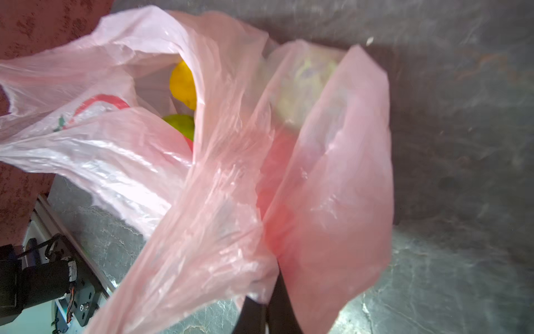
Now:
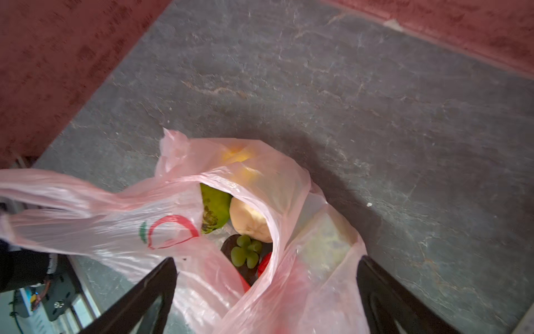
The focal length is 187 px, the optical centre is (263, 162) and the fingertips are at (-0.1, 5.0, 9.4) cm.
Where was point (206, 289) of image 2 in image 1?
[122, 156]
